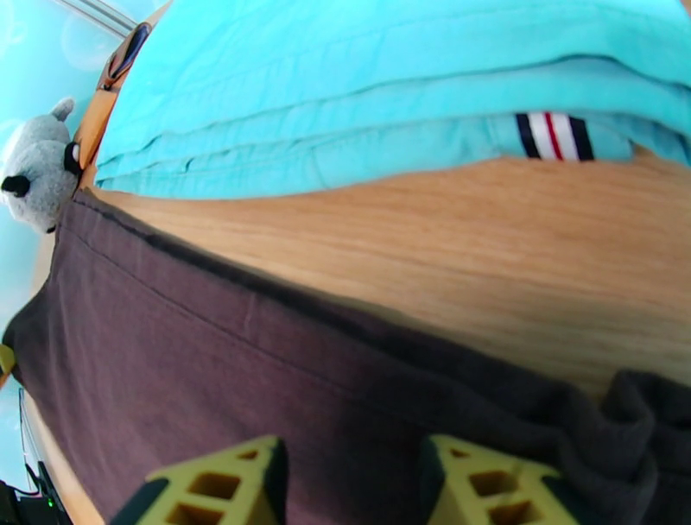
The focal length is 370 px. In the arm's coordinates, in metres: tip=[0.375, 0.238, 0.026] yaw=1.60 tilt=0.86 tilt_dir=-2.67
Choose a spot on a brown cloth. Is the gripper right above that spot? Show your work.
Brown cloth: at (161, 356)
Going straight down, the gripper lands at: (381, 445)
Error right in the image: about -0.117 m
Error up in the image: about 0.026 m
Image right, in the arm's axes = (cos(yaw), sin(yaw)) = (cos(1.60), sin(1.60)) = (-0.029, 1.000)
Image up, in the arm's axes = (-sin(yaw), cos(yaw)) = (-1.000, -0.029)
Move = error right * image right + error up * image up = -0.117 * (-0.029, 1.000) + 0.026 * (-1.000, -0.029) = (-0.023, -0.118) m
New position = tip + move = (0.375, 0.238) + (-0.023, -0.118) = (0.352, 0.120) m
Length of the move = sqrt((-0.023)^2 + (-0.118)^2) = 0.120 m
Lined up (within 0.02 m)? 0.120 >= 0.02, so no
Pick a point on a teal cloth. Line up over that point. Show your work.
Teal cloth: at (250, 97)
Going straight down, the gripper lands at: (381, 445)
Error right in the image: about -0.039 m
Error up in the image: about 0.124 m
Image right, in the arm's axes = (cos(yaw), sin(yaw)) = (cos(1.60), sin(1.60)) = (-0.029, 1.000)
Image up, in the arm's axes = (-sin(yaw), cos(yaw)) = (-1.000, -0.029)
Move = error right * image right + error up * image up = -0.039 * (-0.029, 1.000) + 0.124 * (-1.000, -0.029) = (-0.123, -0.043) m
New position = tip + move = (0.375, 0.238) + (-0.123, -0.043) = (0.252, 0.195) m
Length of the move = sqrt((-0.123)^2 + (-0.043)^2) = 0.130 m
Lined up already (within 0.02 m)? 0.130 >= 0.02, so no
